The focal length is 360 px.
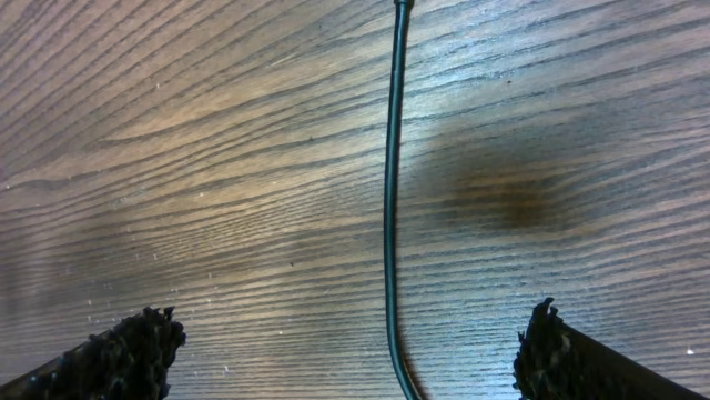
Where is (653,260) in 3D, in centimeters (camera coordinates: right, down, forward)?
(10.2, 2.1, 12.1)

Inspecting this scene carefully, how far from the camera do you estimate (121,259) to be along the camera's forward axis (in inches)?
7.83

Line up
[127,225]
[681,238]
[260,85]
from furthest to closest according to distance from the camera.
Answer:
[127,225] → [260,85] → [681,238]

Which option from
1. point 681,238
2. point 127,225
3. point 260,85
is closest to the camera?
point 681,238

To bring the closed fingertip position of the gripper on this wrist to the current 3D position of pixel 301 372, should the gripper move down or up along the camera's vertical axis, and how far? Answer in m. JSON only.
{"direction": "down", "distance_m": 0.049}

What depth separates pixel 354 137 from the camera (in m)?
0.146

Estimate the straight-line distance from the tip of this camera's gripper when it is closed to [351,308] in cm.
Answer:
6.6

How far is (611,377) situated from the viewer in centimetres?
6.5

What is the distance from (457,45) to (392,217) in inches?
2.69

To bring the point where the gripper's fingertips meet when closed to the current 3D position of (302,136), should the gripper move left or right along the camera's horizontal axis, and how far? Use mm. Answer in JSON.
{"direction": "left", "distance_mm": 21}

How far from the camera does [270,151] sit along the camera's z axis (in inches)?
6.25

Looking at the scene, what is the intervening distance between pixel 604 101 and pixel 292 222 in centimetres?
12.6

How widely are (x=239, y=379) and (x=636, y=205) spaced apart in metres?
0.192

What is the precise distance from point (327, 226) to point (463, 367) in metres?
0.081

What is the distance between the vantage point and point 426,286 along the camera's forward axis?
0.482ft

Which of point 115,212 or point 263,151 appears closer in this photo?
point 263,151

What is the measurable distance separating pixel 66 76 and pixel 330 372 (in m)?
0.205

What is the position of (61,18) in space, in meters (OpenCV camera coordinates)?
(-0.149, -0.092, 0.183)

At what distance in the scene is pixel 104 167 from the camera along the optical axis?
191 mm

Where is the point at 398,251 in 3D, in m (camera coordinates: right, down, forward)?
(0.019, 0.022, 0.148)

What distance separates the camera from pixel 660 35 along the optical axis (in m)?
0.110

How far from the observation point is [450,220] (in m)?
0.140

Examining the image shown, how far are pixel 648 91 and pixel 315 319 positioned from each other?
15.2 centimetres

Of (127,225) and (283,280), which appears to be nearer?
(283,280)

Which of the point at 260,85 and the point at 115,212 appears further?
the point at 115,212

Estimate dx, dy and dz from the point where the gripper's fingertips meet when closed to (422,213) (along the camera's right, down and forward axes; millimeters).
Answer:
(28, -29, 48)

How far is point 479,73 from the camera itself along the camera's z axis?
0.128 metres
